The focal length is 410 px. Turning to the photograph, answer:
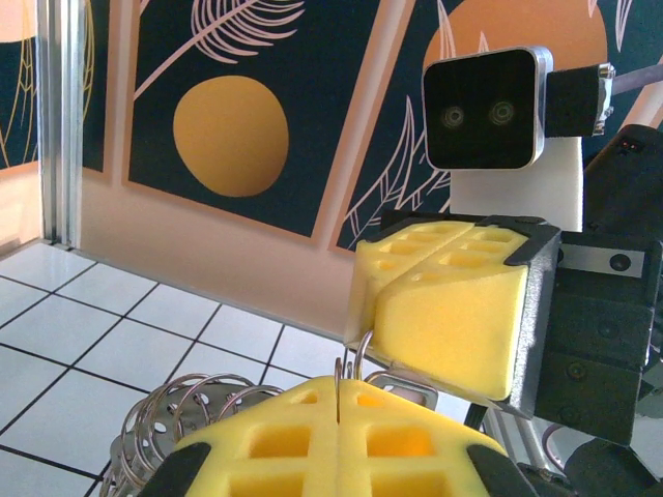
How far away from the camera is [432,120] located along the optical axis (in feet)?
0.533

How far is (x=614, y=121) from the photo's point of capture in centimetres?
53.1

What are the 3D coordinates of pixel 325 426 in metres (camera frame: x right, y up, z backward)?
(-0.001, -0.030, -0.070)

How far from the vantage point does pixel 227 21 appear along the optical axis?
1.777ft

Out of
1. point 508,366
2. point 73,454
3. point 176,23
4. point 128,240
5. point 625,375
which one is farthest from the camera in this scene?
point 128,240

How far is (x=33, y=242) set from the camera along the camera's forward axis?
62.7cm

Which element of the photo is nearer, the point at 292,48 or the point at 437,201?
the point at 292,48

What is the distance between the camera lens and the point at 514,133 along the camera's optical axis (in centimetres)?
14.8

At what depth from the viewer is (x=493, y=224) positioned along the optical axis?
139mm

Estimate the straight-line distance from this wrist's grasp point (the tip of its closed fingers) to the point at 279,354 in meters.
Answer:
0.483

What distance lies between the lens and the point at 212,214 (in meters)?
0.659

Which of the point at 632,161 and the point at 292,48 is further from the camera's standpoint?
the point at 292,48

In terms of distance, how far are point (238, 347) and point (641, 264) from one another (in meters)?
0.487

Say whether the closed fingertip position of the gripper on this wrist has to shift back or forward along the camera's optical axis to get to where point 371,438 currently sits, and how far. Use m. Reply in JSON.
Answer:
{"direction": "back", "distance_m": 0.023}

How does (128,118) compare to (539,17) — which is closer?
(539,17)

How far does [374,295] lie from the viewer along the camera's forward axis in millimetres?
96

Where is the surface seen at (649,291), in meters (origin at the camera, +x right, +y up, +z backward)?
(0.105, -0.013, -0.134)

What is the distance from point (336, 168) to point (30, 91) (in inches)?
17.22

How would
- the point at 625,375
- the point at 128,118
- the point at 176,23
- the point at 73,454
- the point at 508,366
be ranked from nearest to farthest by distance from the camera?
1. the point at 508,366
2. the point at 625,375
3. the point at 73,454
4. the point at 176,23
5. the point at 128,118

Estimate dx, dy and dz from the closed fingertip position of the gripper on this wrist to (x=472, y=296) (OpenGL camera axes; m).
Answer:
(0.032, 0.023, -0.002)

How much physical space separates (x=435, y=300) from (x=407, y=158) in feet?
1.705

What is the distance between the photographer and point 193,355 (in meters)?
0.512

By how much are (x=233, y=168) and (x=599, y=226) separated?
0.523m

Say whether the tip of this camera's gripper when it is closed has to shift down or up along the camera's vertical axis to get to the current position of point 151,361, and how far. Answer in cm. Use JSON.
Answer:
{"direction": "down", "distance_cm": 9.8}

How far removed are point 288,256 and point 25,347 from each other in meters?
0.363

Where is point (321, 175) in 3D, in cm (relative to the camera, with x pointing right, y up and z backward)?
(-1.2, 11.2, -61.2)

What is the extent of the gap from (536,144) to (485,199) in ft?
0.114
